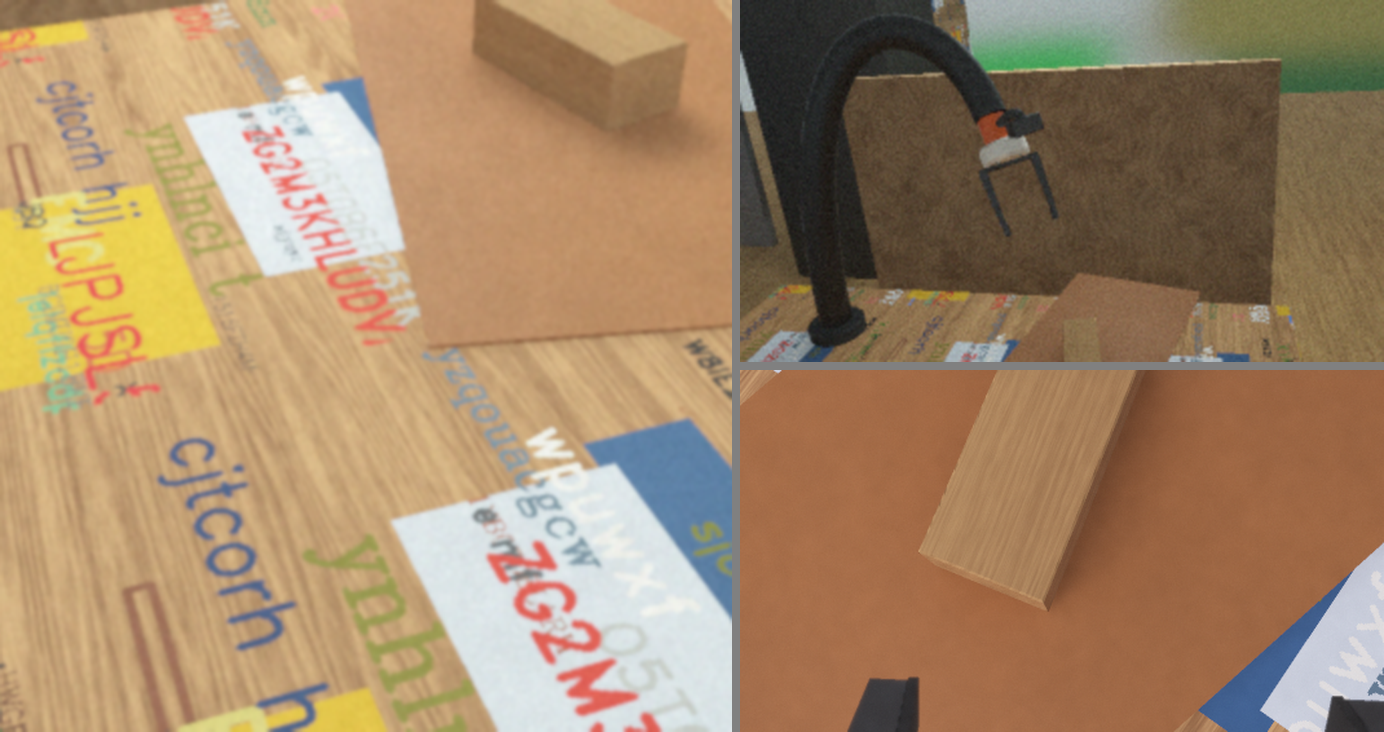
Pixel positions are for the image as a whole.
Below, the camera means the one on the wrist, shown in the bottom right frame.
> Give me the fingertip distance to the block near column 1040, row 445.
roughly 17.2 cm
